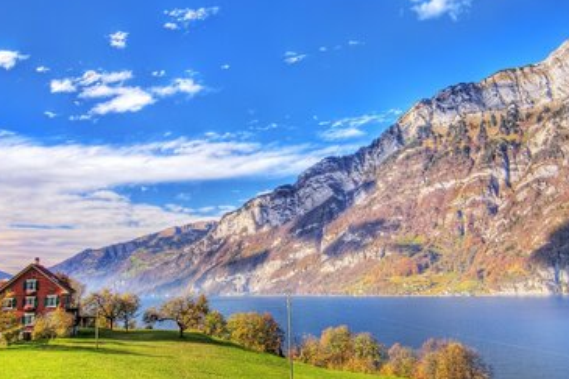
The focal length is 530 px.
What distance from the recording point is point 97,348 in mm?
72097

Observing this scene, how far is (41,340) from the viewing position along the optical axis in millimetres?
80029

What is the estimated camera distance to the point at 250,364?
2890 inches

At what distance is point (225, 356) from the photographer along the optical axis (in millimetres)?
76769

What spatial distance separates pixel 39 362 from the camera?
56.7 meters

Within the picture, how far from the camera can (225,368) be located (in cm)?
6563

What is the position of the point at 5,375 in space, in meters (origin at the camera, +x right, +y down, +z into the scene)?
(-24.90, 16.74, 48.02)

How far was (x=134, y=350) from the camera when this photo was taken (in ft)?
243

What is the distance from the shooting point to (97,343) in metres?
76.6

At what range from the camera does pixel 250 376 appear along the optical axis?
63252mm
